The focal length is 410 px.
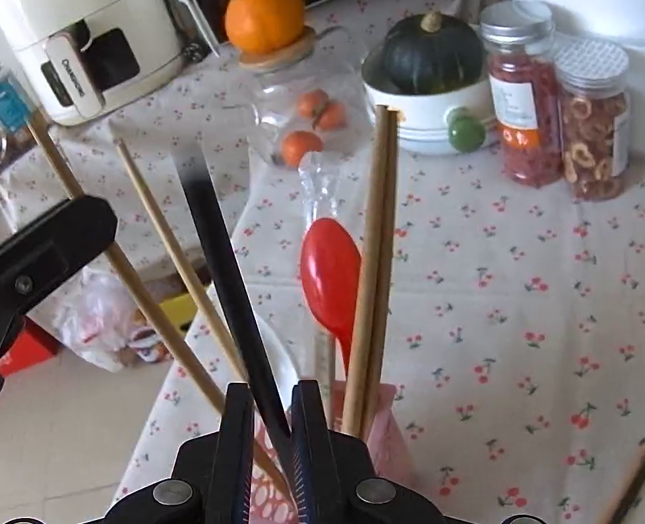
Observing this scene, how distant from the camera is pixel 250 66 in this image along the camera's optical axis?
45.2 centimetres

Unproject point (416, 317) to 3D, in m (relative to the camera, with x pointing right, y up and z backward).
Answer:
(0.068, -0.040, -0.348)

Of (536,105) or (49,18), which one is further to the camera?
(49,18)

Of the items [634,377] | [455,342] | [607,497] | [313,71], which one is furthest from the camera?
[313,71]

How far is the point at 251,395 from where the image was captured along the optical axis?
11.4 cm

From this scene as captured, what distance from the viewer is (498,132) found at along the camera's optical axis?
0.394 meters

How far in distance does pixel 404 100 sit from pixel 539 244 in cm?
17.0

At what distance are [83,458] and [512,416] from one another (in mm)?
746

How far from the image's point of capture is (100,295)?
0.649m

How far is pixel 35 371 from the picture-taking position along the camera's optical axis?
2.976 feet

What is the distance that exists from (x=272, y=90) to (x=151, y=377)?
56.9 centimetres

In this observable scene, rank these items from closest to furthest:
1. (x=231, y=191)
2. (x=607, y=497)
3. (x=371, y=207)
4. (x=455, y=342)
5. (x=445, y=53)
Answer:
(x=371, y=207)
(x=607, y=497)
(x=455, y=342)
(x=445, y=53)
(x=231, y=191)

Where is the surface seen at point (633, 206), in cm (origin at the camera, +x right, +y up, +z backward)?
(25.8, 4.5, -34.0)

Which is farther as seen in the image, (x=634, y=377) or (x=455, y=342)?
(x=455, y=342)

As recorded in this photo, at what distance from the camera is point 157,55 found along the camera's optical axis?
0.591 meters

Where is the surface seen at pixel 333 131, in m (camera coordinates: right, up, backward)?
(0.014, 0.148, -0.540)

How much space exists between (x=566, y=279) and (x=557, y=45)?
0.173 m

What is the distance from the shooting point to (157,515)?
0.066m

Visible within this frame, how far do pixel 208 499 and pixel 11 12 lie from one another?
677 mm

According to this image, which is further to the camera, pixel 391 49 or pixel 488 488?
pixel 391 49

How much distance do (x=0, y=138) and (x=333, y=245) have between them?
65.7 centimetres

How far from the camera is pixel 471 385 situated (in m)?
0.300

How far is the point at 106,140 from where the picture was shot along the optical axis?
0.611 meters
